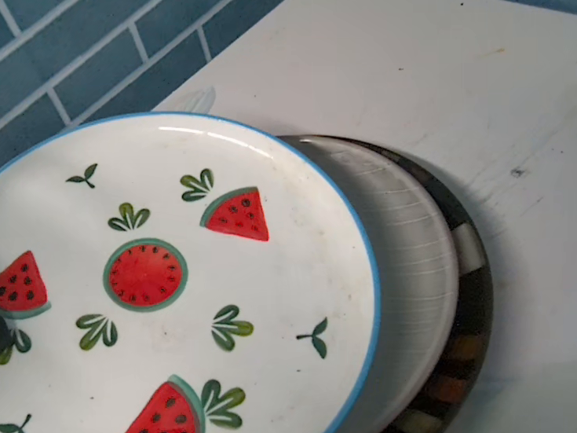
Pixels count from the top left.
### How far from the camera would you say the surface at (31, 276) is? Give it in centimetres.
around 22.9 centimetres

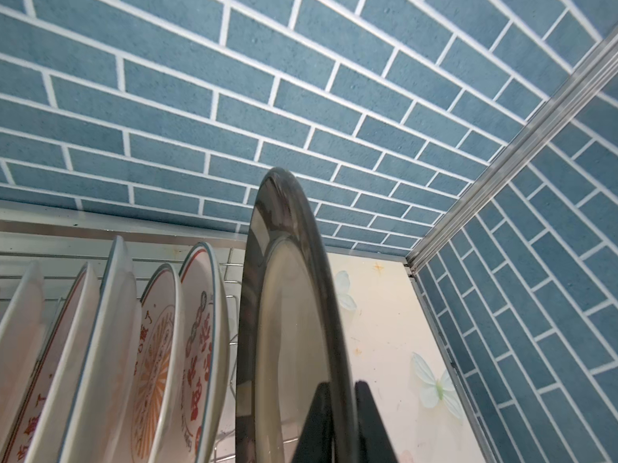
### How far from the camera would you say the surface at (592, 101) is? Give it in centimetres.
around 38.2 centimetres

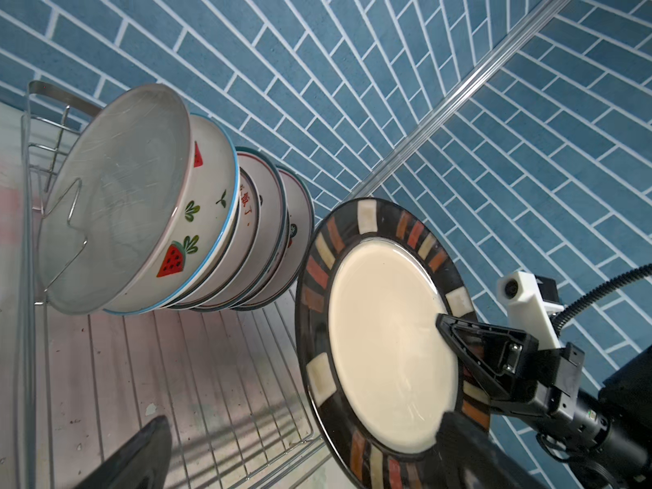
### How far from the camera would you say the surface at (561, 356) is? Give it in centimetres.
around 22.9 centimetres

